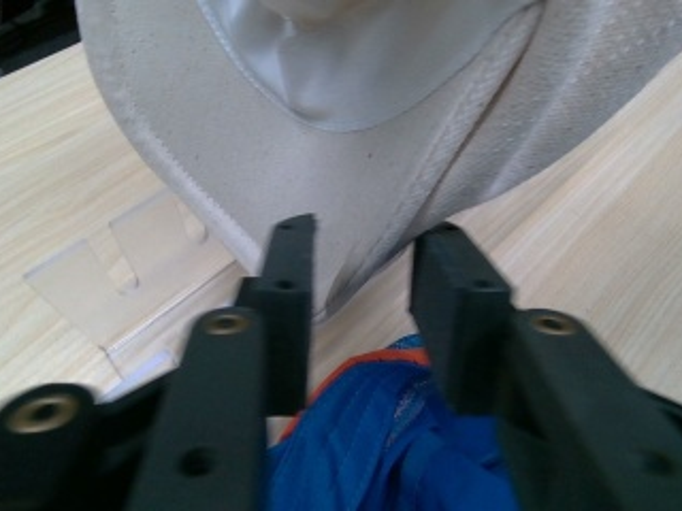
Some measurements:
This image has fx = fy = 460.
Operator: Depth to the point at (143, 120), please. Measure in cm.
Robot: 17.2 cm.
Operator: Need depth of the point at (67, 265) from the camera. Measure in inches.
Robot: 7.1 in.
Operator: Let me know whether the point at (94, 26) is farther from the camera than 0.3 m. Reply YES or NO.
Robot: NO.
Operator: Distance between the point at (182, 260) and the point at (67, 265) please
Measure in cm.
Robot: 5.8 cm.
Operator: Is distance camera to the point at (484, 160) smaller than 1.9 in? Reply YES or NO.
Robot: NO.
